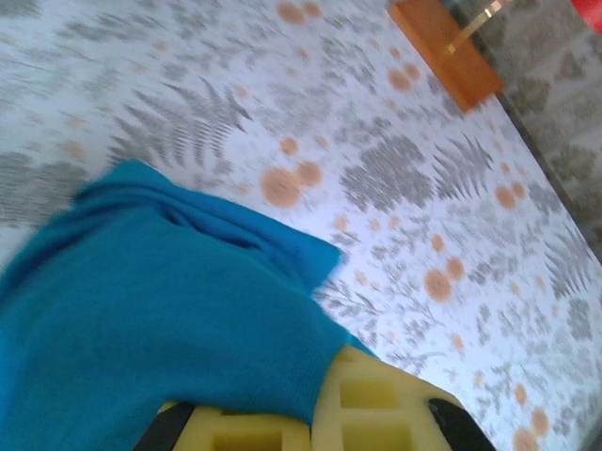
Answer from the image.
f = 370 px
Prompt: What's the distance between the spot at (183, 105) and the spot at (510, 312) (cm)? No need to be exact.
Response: 47

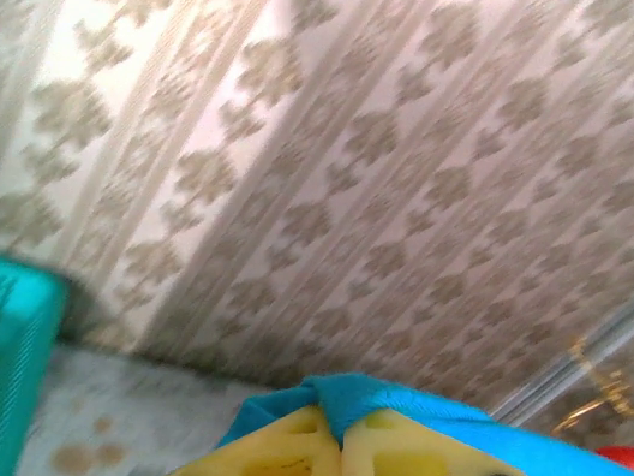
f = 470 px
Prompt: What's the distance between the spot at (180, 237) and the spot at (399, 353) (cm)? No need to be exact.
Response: 44

